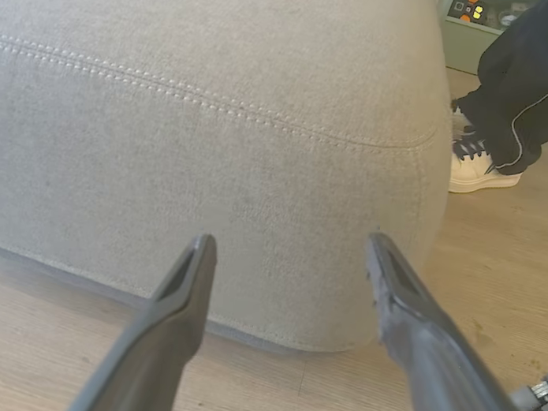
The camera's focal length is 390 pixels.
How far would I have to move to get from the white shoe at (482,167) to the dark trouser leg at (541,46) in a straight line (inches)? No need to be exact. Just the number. 11
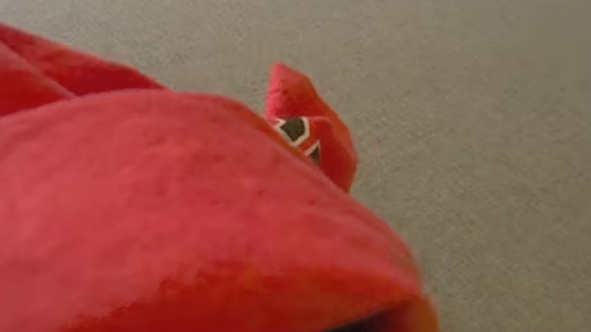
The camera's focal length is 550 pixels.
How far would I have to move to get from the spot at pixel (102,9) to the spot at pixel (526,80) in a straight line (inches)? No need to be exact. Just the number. 9
